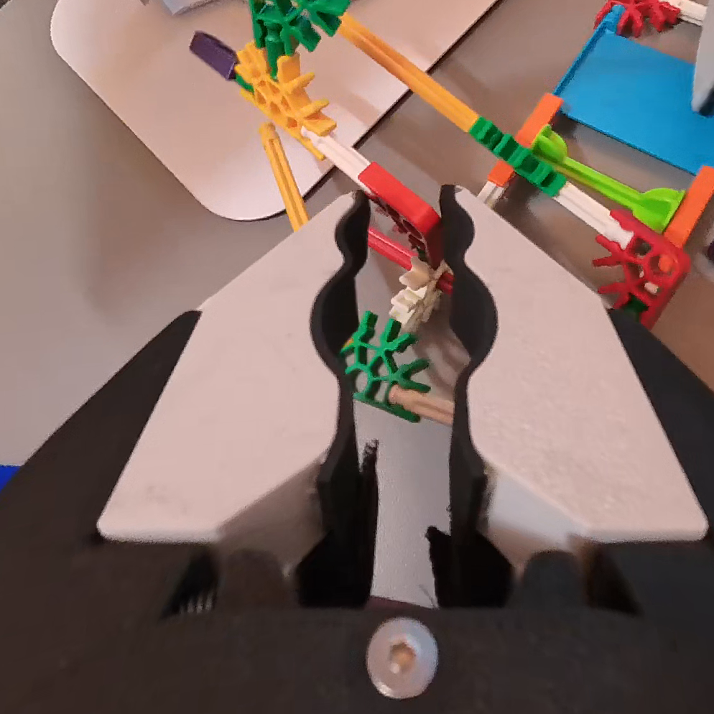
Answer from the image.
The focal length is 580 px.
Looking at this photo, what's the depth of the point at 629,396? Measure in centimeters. Looks like 7.8 cm.
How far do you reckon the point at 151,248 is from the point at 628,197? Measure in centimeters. Looks like 17.4 cm.
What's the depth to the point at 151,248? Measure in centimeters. 22.7 cm or so.
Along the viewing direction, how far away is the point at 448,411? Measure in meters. 0.161 m.
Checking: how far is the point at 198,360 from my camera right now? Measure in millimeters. Roughly 88 mm from the viewpoint.
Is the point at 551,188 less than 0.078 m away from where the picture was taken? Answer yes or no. No.
